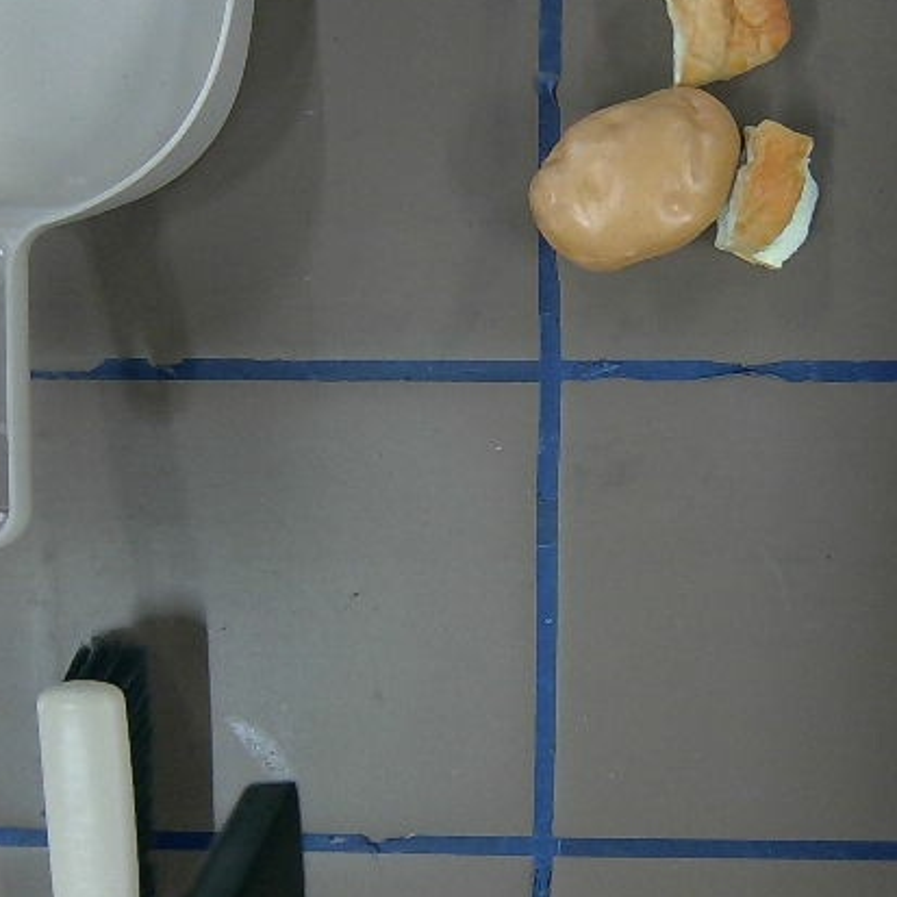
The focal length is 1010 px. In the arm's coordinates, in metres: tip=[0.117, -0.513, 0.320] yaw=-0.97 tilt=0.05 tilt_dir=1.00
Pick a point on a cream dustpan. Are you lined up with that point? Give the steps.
Cream dustpan: pixel (31, 68)
Where the gripper would land: (566, 512)
Gap right in the image ≈ -0.242 m
Gap up in the image ≈ 0.212 m
Image right, in the arm's axes = (cos(yaw), sin(yaw)) = (cos(-0.97), sin(-0.97)) = (0.565, -0.825)
Image up, in the arm's axes = (-sin(yaw), cos(yaw)) = (0.825, 0.565)
Move = gap right × image right + gap up × image up = -0.242 × (0.565, -0.825) + 0.212 × (0.825, 0.565) = (0.038, 0.319) m
New position = tip + move = (0.117, -0.513) + (0.038, 0.319) = (0.155, -0.194) m
Length of the move = √(0.038² + 0.319²) = 0.321 m
Lined up (within 0.02 m)? 0.321 ≥ 0.02, so no
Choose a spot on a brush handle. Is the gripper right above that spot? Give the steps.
Brush handle: pixel (83, 739)
Where the gripper would land: (566, 512)
Gap right in the image ≈ -0.217 m
Gap up in the image ≈ -0.090 m
Image right, in the arm's axes = (cos(yaw), sin(yaw)) = (cos(-0.97), sin(-0.97)) = (0.565, -0.825)
Image up, in the arm's axes = (-sin(yaw), cos(yaw)) = (0.825, 0.565)
Move = gap right × image right + gap up × image up = -0.217 × (0.565, -0.825) + (-0.090) × (0.825, 0.565) = (-0.197, 0.128) m
New position = tip + move = (0.117, -0.513) + (-0.197, 0.128) = (-0.080, -0.385) m
Length of the move = √((-0.197)² + 0.128²) = 0.235 m
Lined up (within 0.02 m)? 0.235 ≥ 0.02, so no
